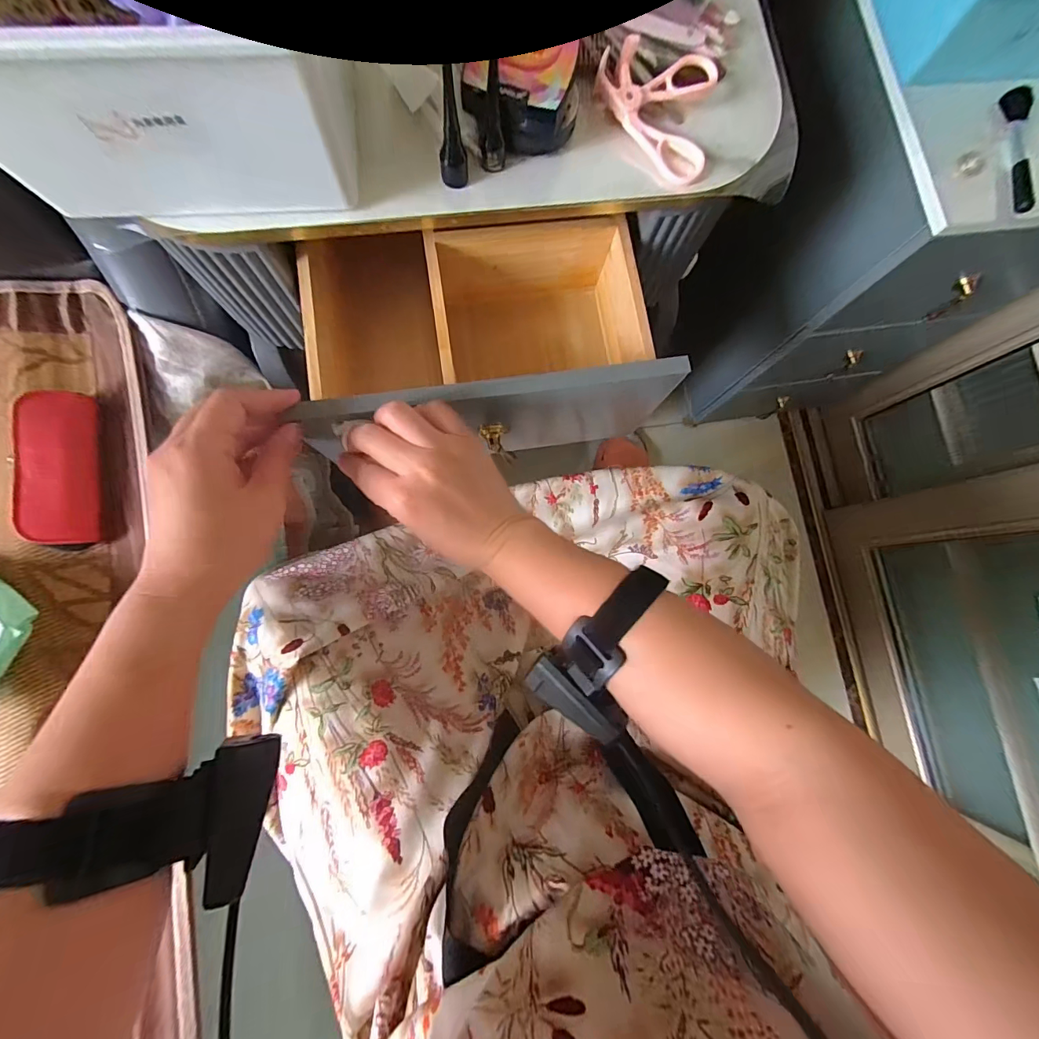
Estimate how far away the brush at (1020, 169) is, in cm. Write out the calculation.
Edge pixels: (1016, 86), (1017, 215)
Actual size across the line of sight ≈ 11.6 cm
Size in pixels = √((1017 - 1016)² + (215 - 86)²) = 129 px
Focal length ≈ 440 px
Distance = focal length · actual size / size in pixels = 440 · 11.6 / 129 = 39.6 cm
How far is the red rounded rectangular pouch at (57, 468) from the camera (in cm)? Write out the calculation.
Edge pixels: (59, 391), (58, 547)
Actual size across the line of sight ≈ 13.8 cm
Size in pixels = √((59 - 58)² + (547 - 391)²) = 156 px
Distance = focal length · actual size / size in pixels = 440 · 13.8 / 156 = 38.9 cm
